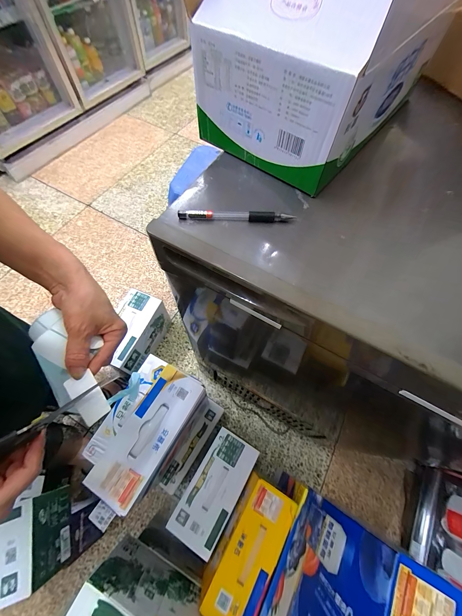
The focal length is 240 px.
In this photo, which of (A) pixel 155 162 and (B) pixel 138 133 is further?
(B) pixel 138 133

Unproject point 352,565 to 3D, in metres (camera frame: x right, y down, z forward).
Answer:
(0.179, 0.381, 0.360)

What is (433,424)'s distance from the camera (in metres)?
0.623

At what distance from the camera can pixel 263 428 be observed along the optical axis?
0.942 m

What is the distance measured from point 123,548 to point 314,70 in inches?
35.37

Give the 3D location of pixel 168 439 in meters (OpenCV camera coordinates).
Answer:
(-0.128, 0.272, 0.503)

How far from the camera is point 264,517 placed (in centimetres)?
57.0

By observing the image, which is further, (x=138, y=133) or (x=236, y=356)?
(x=138, y=133)

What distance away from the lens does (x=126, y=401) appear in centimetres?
77.3

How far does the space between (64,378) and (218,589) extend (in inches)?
23.63

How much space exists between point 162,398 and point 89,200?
148.5 cm

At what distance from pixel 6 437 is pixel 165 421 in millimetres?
312

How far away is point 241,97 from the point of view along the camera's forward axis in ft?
0.959

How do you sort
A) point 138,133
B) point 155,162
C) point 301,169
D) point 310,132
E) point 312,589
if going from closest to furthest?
point 310,132 → point 301,169 → point 312,589 → point 155,162 → point 138,133

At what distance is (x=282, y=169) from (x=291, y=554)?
734mm

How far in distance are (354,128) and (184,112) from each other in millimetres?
2179

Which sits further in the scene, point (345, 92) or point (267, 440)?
point (267, 440)

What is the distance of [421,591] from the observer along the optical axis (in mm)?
290

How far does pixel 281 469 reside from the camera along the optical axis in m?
0.886

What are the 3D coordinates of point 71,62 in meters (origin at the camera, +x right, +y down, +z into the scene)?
(-1.061, -1.630, 1.617)

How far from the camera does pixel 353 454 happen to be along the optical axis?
0.910 m

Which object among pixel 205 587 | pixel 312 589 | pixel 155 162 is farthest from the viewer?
pixel 155 162

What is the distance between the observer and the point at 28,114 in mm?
1591
